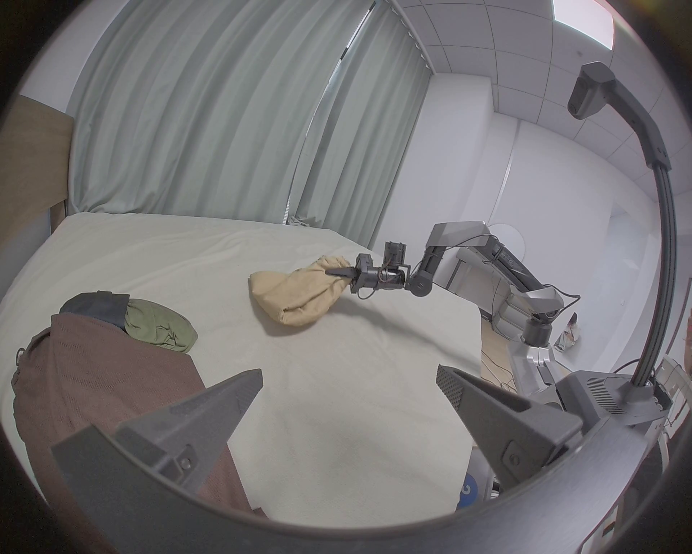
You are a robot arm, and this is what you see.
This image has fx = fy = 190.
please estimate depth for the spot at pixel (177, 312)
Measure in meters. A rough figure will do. 0.27
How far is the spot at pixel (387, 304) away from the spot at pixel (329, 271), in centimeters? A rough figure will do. 30
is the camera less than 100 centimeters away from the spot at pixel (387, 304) yes
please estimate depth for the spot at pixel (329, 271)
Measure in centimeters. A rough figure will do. 45
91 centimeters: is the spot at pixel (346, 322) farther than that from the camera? no
